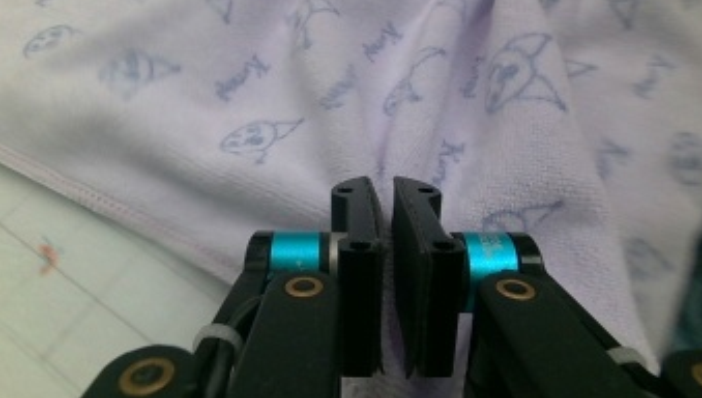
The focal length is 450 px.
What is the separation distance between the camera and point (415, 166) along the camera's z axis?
0.455 feet

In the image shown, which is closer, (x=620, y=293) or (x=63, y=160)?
(x=620, y=293)

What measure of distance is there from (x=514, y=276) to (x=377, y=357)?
0.029 meters

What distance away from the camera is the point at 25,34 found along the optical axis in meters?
0.185

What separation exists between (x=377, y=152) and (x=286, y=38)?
0.071m

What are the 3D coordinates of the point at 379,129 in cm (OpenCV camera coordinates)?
(1.0, -2.4, 15.8)

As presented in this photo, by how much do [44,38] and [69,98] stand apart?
43mm

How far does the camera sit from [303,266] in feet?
0.278

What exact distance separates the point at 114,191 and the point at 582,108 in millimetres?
165

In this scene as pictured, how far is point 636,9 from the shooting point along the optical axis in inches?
6.78

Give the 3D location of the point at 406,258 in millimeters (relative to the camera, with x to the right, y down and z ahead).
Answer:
(11, 12, 90)

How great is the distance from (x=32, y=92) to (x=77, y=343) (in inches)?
4.09

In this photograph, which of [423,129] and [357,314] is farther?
[423,129]

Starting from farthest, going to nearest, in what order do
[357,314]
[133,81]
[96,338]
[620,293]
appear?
[133,81], [96,338], [620,293], [357,314]

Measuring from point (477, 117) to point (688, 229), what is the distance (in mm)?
69

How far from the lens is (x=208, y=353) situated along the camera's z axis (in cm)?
6.1

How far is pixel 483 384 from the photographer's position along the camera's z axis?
0.239 feet

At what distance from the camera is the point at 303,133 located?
0.153 metres

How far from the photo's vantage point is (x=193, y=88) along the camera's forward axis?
0.171 metres

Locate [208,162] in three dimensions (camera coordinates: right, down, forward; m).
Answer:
(-0.045, -0.011, 0.141)

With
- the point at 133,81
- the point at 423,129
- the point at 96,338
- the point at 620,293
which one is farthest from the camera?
the point at 133,81

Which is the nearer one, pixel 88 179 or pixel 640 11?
pixel 88 179

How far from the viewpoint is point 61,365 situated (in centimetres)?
12.2
